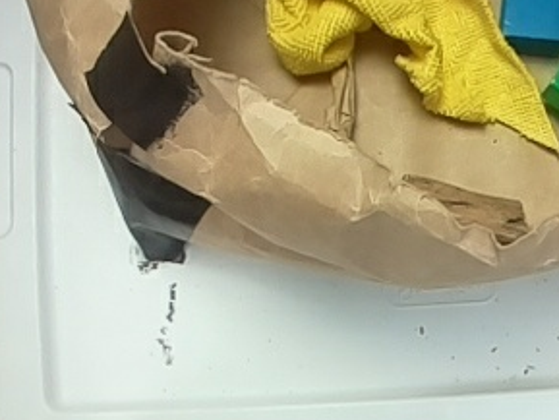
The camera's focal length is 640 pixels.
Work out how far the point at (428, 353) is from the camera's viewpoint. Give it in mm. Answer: 257
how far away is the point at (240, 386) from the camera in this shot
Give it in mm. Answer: 269
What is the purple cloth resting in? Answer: The cloth is yellow; it's in a brown paper container.
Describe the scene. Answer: A crumpled brown paper bag or similar container lies open on a white plastic surface, with black patches on its left side. A yellow textured cloth is draped inside it, and bits of blue and green show at the right edge. Small dark specks are scattered on the white surface.
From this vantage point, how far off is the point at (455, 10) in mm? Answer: 281
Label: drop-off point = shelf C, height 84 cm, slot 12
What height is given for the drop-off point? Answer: 84 cm
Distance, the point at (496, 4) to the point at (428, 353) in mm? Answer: 157
